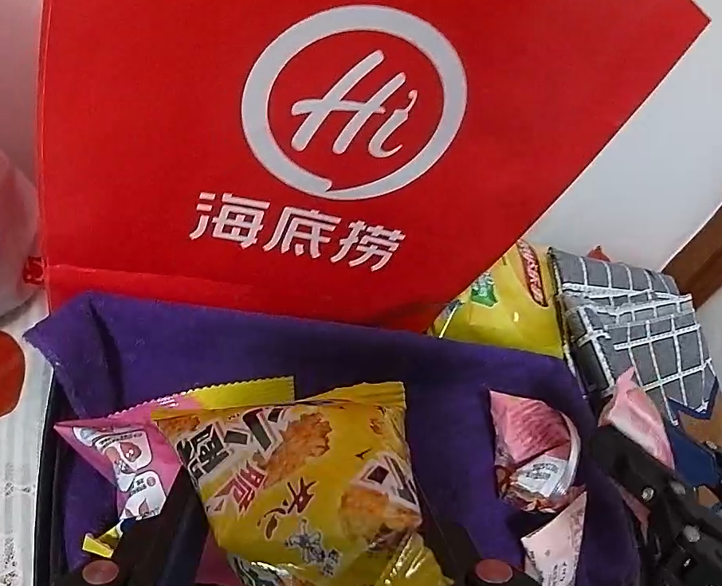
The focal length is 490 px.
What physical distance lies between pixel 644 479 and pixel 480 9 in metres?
0.180

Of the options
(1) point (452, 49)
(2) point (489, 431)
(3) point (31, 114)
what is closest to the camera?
(1) point (452, 49)

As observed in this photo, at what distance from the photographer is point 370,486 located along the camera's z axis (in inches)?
3.29

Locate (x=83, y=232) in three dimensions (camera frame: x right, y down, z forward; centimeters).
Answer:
(-11.5, -2.9, 18.1)

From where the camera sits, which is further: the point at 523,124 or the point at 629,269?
the point at 629,269

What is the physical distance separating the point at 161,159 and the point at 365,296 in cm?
12.7

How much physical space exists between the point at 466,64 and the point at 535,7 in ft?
0.115

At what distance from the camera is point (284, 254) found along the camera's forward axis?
22.2 centimetres

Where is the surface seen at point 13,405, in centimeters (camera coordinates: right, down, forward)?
(-16.4, 5.0, 18.6)

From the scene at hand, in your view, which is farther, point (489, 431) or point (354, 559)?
point (489, 431)

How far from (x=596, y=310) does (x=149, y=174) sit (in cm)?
36.5

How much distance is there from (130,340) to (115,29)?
5.80 inches

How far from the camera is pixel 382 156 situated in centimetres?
19.0

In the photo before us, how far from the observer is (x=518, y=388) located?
0.323 metres

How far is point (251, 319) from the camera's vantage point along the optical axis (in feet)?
0.780

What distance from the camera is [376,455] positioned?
0.091 m

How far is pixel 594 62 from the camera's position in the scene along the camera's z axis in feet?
0.539

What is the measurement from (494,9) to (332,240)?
0.402ft

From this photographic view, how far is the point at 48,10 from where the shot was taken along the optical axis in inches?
4.24

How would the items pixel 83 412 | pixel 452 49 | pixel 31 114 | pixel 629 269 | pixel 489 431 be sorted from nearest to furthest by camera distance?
pixel 452 49
pixel 83 412
pixel 31 114
pixel 489 431
pixel 629 269

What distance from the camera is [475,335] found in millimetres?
320

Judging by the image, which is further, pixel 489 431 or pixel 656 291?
pixel 656 291

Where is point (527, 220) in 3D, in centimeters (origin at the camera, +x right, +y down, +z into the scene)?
(8.4, -3.7, 23.6)
